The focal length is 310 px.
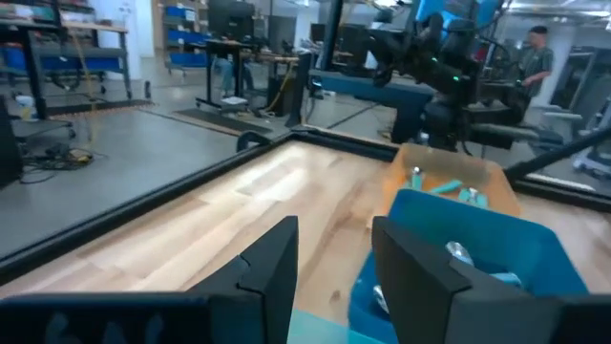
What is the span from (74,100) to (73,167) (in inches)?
68.67

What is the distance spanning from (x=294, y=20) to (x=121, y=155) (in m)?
3.407

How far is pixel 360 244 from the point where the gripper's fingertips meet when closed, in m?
0.312

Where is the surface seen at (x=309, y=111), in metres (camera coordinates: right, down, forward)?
(0.024, -0.952, 4.622)

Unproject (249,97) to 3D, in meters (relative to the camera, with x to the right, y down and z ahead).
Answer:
(-0.921, -1.215, 4.869)

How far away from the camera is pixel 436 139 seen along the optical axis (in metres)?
0.700

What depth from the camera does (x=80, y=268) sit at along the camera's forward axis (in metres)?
0.311

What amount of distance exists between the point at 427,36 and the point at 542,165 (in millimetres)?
364

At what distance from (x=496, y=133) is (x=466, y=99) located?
44.2cm

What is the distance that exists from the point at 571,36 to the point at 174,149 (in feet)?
13.991

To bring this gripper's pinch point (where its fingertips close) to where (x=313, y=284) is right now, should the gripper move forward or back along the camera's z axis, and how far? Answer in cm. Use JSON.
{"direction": "forward", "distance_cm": 22.0}

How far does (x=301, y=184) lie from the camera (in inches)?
22.05

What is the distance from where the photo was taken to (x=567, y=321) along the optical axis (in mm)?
36

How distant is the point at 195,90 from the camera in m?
5.394

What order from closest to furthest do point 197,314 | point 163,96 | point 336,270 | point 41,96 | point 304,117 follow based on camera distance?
point 197,314 < point 336,270 < point 41,96 < point 304,117 < point 163,96

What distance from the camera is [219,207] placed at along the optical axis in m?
0.452

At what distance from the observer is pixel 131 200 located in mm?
413

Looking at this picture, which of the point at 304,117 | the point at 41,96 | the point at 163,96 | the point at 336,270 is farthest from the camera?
the point at 163,96

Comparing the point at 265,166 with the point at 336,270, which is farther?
the point at 265,166

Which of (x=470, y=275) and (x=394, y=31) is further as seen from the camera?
(x=394, y=31)

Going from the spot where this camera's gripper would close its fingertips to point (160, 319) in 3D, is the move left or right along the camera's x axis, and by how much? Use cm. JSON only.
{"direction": "left", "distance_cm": 2.7}

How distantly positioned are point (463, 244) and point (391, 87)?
2.446 feet

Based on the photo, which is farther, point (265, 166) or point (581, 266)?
point (265, 166)

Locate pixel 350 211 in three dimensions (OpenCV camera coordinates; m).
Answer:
(0.067, 0.057, 0.489)

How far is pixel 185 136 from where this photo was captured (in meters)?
3.462

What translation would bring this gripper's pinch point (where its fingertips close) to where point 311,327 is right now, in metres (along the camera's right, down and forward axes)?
(-0.008, 0.083, 0.097)

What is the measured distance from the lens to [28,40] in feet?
8.718
